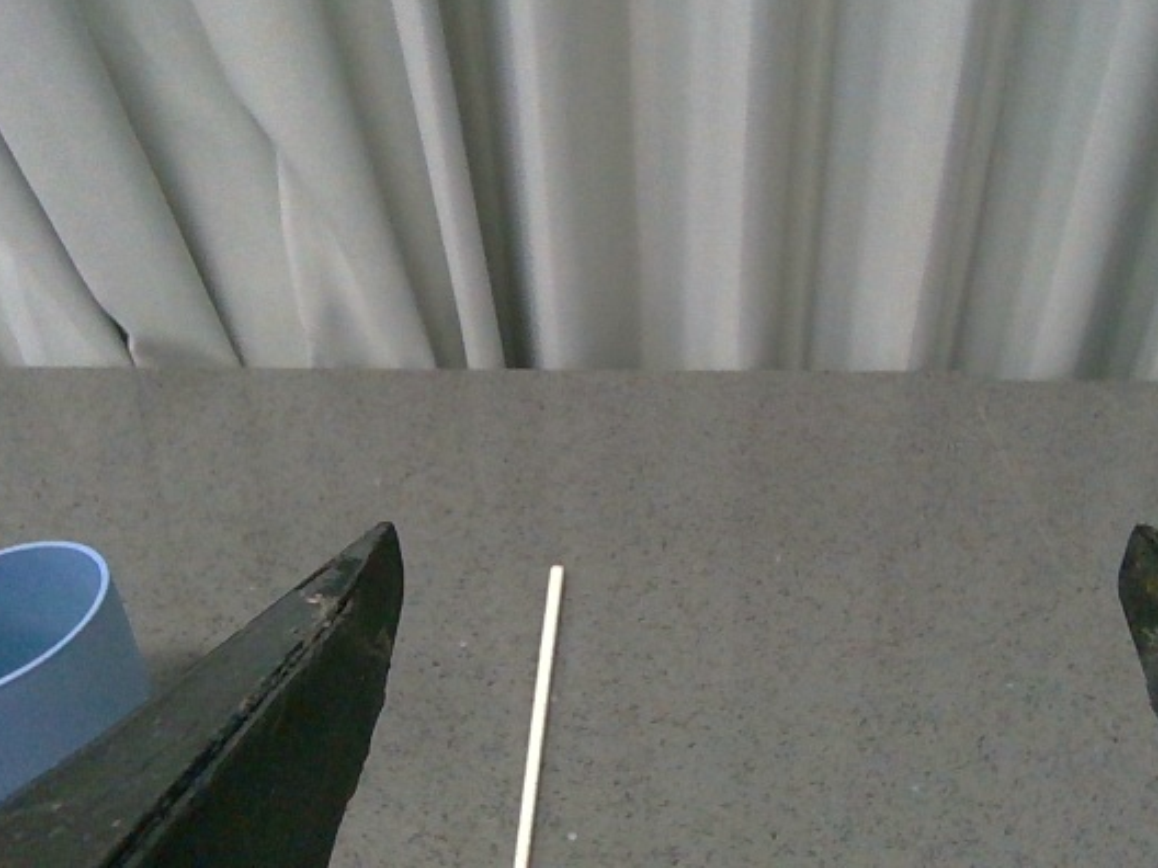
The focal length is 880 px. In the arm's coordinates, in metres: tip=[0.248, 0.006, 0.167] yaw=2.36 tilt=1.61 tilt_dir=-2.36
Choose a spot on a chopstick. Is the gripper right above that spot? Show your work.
Chopstick: at (538, 715)
Where the gripper would land: below the image
Error right in the image ≈ -0.078 m
Error up in the image ≈ 0.202 m
Image right, in the arm's axes = (cos(yaw), sin(yaw)) = (cos(2.36), sin(2.36)) = (-0.710, 0.704)
Image up, in the arm's axes = (-sin(yaw), cos(yaw)) = (-0.704, -0.710)
Move = error right · image right + error up · image up = -0.078 · (-0.710, 0.704) + 0.202 · (-0.704, -0.710) = (-0.087, -0.198) m
Goal = tip + move = (0.248, 0.006) + (-0.087, -0.198) = (0.161, -0.192) m
Length of the move = √((-0.087)² + (-0.198)²) = 0.216 m
Lined up (within 0.02 m)? 0.216 ≥ 0.02, so no
